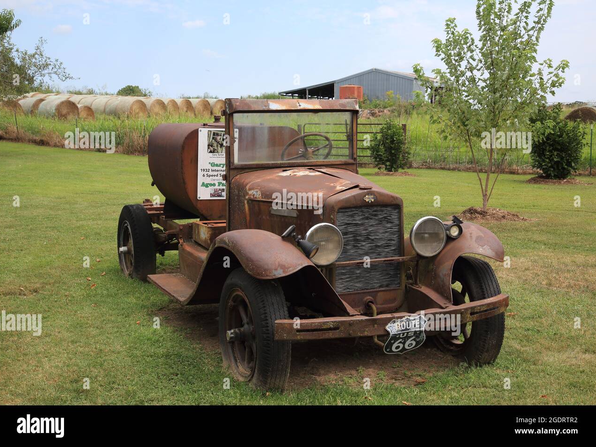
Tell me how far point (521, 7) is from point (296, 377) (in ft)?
32.5

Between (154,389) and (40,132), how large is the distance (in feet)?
89.1

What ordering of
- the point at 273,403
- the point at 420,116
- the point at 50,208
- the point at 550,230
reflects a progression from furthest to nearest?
1. the point at 420,116
2. the point at 50,208
3. the point at 550,230
4. the point at 273,403

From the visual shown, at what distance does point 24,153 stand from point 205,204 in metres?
20.3

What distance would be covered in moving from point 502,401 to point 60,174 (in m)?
17.7

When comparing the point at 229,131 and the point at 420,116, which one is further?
the point at 420,116

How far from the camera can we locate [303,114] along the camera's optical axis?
231 inches

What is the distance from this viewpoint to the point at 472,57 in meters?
12.3

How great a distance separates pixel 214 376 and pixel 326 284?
3.60ft

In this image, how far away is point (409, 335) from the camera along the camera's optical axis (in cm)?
438

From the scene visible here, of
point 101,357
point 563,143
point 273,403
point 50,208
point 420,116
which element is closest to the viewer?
point 273,403

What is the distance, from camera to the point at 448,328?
4529 mm

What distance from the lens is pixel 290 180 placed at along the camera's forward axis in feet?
17.5

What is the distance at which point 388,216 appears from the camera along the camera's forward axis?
498 centimetres

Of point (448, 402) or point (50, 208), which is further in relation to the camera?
point (50, 208)

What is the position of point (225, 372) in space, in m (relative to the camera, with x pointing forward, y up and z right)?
(4.74, -1.12, -0.55)

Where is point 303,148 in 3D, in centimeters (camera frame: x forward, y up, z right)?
(591, 70, 5)

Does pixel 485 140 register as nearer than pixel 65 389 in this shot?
No

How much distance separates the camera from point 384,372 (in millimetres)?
4891

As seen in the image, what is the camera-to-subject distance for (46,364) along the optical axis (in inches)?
194

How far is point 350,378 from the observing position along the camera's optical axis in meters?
4.76

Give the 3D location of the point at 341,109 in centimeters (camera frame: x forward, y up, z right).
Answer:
(593, 107, 41)
